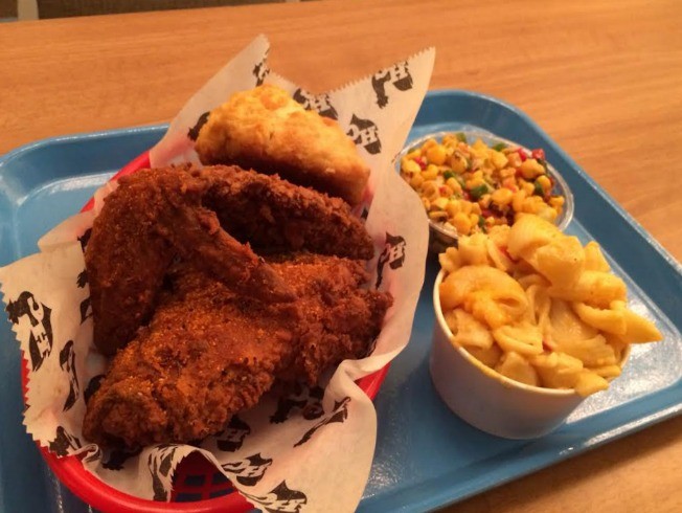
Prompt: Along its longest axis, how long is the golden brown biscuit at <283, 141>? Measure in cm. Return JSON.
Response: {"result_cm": 8.1}

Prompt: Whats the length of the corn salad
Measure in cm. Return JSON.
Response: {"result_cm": 9.2}

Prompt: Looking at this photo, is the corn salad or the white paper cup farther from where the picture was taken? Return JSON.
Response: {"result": "corn salad"}

